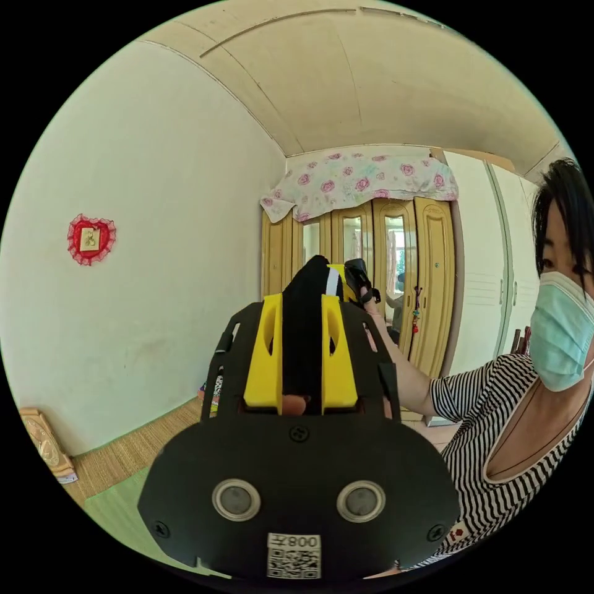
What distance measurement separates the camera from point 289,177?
5.914 ft

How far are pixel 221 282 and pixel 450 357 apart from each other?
237.4cm

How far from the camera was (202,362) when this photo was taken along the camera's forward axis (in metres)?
1.288

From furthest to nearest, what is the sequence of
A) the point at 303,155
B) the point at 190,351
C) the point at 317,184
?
the point at 303,155 > the point at 317,184 > the point at 190,351

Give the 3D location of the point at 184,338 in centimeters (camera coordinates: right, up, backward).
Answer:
(-89.5, -27.6, -113.9)

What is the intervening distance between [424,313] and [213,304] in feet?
6.422

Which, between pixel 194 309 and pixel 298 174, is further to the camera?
pixel 298 174

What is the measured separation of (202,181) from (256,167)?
90.6cm

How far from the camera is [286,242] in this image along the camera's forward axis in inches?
73.25

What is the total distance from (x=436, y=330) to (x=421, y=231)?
0.982m

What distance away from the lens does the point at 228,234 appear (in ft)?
5.007

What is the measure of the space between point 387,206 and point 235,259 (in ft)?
5.275

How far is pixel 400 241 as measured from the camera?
4.877 feet

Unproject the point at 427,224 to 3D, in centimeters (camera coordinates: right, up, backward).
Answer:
(120.6, 74.3, -131.9)

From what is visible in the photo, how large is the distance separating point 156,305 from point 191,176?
105.6 centimetres

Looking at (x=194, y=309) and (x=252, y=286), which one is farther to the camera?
(x=252, y=286)

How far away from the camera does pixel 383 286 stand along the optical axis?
5.210ft

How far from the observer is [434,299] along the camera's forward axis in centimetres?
139.6

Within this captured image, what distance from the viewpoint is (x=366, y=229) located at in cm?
157.6

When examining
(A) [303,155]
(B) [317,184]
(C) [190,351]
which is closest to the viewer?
(C) [190,351]

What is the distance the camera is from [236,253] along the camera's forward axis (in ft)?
5.442

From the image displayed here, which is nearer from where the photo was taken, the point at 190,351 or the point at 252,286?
the point at 190,351

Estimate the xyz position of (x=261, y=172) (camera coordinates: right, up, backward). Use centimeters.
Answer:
(-51.3, 164.4, -184.1)
